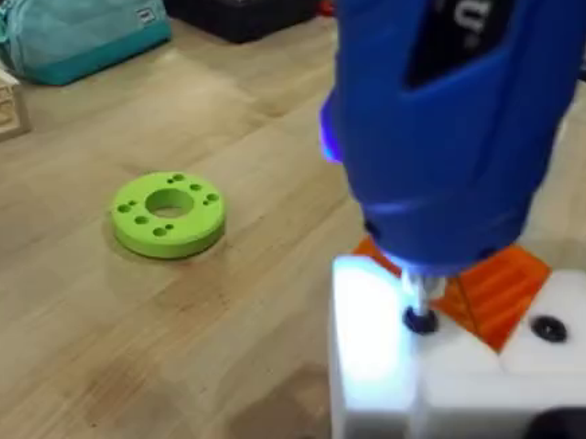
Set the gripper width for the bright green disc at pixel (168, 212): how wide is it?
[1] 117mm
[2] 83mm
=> [2]
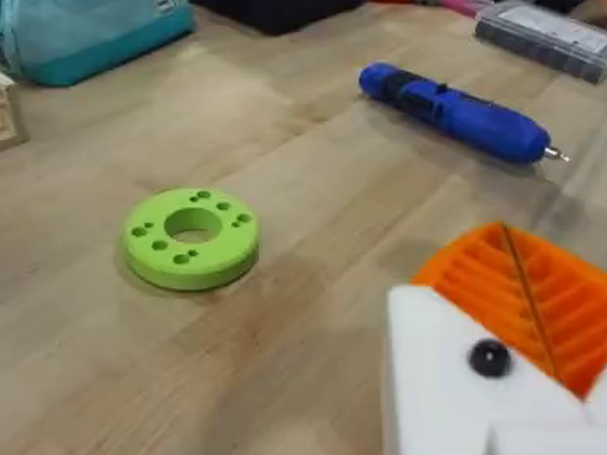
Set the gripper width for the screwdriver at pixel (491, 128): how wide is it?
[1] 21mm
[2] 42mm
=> [2]
